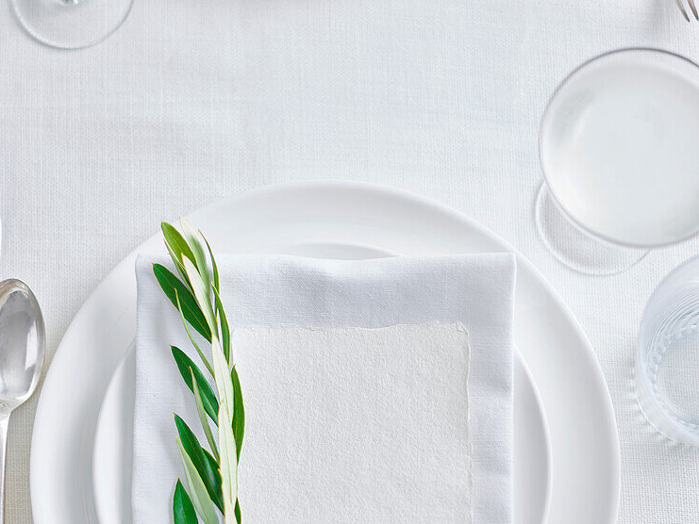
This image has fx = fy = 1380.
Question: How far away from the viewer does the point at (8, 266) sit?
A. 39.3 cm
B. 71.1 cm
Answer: B.

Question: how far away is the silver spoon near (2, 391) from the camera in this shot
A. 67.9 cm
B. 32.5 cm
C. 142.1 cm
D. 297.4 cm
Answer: A.

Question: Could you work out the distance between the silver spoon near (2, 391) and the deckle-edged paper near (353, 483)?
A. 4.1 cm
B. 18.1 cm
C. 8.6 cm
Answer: B.

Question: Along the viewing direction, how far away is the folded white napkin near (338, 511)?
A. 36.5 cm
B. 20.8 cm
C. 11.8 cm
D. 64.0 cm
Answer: D.

